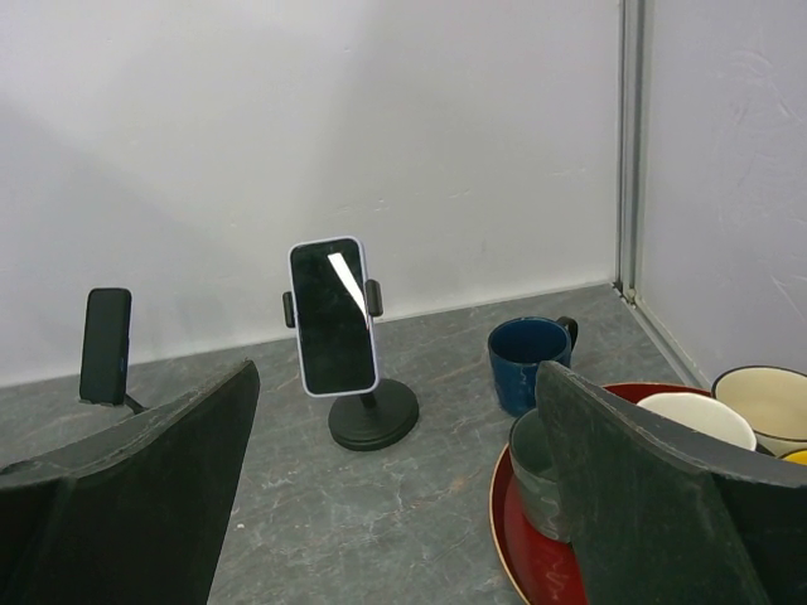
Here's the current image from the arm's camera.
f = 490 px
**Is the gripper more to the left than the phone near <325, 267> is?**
No

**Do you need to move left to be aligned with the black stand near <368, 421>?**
Yes

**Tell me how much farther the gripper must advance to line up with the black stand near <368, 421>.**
Something like 191 millimeters.

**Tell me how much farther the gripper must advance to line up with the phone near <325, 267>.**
248 millimeters forward.

